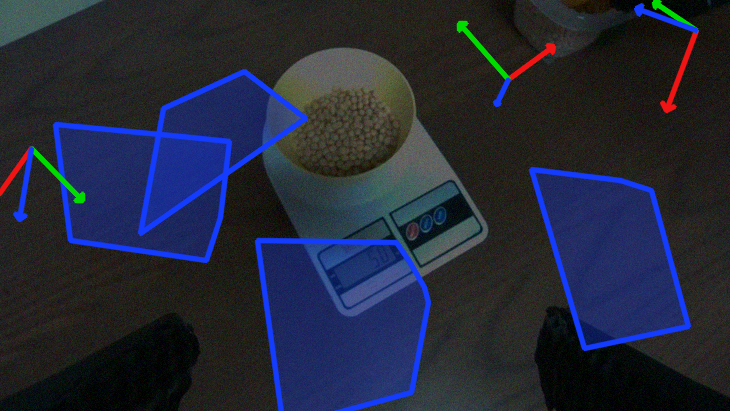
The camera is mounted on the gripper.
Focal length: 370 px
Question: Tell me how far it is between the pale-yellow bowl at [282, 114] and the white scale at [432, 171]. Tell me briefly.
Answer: Roughly 5.7 in in a straight line.

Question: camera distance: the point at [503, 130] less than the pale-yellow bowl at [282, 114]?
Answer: no

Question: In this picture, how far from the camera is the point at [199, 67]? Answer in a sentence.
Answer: It's 16.3 in away.

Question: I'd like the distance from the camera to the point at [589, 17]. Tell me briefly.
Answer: Close to 13.0 in.

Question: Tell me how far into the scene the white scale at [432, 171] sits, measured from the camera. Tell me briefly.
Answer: 13.5 in or so.

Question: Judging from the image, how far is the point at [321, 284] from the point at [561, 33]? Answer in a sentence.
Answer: The distance is about 13.0 in.

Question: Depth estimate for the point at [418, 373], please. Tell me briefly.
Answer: 12.2 in or so.

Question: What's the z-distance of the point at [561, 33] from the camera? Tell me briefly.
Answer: Roughly 13.9 in from the viewpoint.

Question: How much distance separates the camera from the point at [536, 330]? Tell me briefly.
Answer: 12.5 in from the camera.

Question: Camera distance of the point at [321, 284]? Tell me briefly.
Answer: Estimated at 13.2 in.

